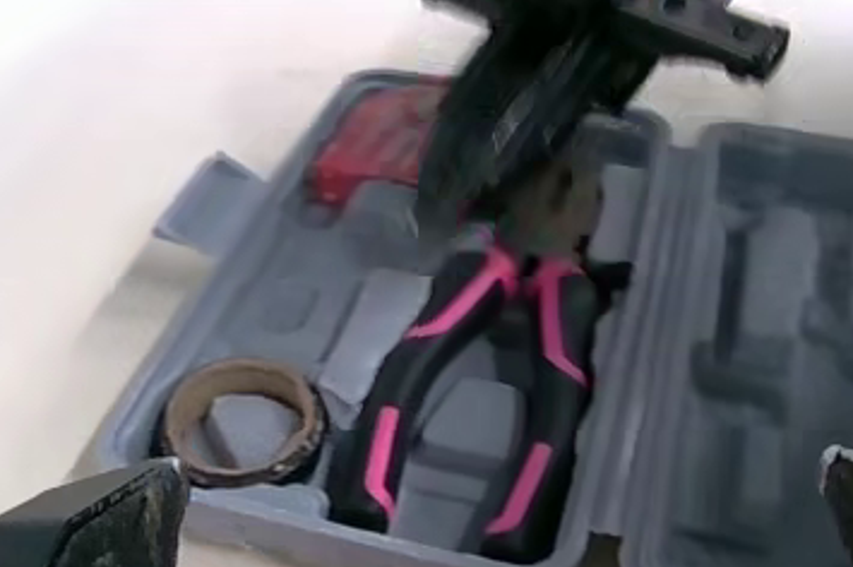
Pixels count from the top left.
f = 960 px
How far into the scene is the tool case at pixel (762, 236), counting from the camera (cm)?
28.0 centimeters

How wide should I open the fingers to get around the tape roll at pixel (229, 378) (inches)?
1.6 inches

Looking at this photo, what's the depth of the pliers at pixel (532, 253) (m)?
0.274 meters

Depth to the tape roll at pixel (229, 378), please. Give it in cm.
24.4 centimeters

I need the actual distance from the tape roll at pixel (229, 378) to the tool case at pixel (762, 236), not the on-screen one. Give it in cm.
15.9 centimeters

